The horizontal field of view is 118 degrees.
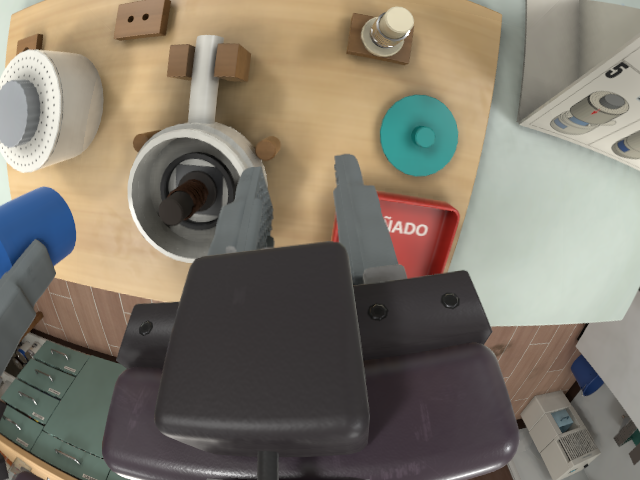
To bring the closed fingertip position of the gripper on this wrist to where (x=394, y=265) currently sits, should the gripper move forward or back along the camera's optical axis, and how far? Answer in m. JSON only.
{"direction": "back", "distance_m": 0.066}

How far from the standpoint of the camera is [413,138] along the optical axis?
23.9 cm

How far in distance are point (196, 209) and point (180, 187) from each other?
20mm

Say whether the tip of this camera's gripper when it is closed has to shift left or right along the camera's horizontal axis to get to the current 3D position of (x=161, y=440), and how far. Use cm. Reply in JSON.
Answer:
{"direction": "left", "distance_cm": 2.4}

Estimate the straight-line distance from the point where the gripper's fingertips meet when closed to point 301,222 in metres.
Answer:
0.128

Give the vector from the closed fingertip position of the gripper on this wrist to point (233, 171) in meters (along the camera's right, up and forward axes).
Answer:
(-0.059, 0.025, 0.077)

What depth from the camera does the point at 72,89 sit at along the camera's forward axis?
0.180m

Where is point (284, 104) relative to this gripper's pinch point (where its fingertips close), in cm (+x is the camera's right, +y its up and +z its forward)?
(-2.0, 8.4, 8.4)

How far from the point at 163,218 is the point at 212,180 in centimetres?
5.7

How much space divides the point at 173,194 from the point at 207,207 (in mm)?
46

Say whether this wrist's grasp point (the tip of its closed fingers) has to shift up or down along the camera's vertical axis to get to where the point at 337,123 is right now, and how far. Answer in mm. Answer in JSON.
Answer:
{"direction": "up", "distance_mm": 69}

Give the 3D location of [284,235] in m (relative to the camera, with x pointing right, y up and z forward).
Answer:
(-0.033, 0.004, 0.288)

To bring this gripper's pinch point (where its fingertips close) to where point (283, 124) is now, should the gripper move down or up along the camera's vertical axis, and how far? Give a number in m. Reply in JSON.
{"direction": "up", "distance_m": 0.068}

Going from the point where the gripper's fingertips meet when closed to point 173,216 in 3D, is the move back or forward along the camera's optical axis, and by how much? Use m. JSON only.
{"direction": "forward", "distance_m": 0.032}

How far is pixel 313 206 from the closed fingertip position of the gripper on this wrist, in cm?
12.1

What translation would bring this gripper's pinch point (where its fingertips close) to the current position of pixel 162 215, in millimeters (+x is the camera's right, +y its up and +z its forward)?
(-95, -12, 32)

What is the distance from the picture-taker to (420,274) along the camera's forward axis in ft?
0.995

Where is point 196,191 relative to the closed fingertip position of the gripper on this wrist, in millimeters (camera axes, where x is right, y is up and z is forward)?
(-80, 6, 55)

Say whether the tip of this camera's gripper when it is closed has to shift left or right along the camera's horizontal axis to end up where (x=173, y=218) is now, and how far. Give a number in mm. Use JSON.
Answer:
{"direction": "left", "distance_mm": 87}

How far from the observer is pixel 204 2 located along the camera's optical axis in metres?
0.198
